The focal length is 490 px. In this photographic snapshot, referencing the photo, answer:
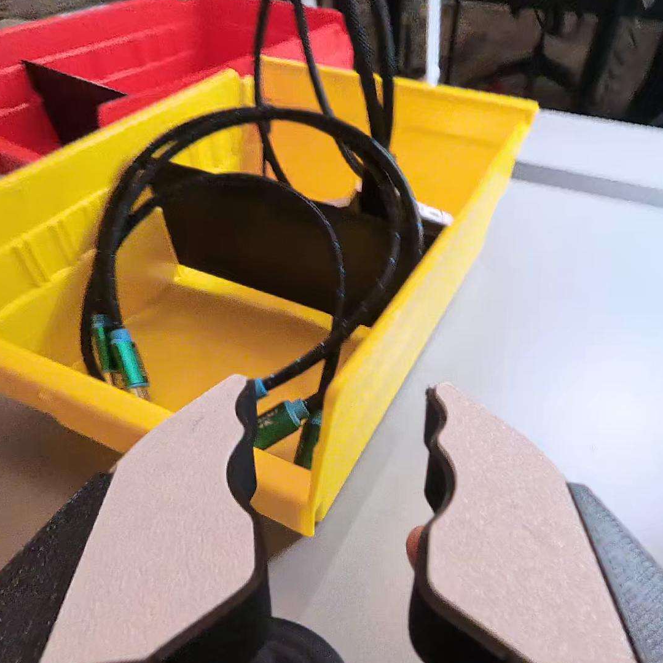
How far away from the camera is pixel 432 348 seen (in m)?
0.32

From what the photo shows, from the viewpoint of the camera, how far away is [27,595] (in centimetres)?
6.5

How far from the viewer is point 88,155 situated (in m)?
0.29

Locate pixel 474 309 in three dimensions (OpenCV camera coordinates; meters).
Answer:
(0.101, -0.010, 0.348)

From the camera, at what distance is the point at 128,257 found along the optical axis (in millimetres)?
330

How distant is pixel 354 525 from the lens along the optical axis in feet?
0.73

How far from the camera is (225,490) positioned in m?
0.09

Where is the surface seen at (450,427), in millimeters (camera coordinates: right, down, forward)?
(26, 22, 104)

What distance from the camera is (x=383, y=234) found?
0.27 meters

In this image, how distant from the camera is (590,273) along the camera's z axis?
1.244 feet

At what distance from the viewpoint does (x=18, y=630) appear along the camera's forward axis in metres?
0.06

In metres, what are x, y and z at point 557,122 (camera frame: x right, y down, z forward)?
(0.258, -0.224, 0.600)
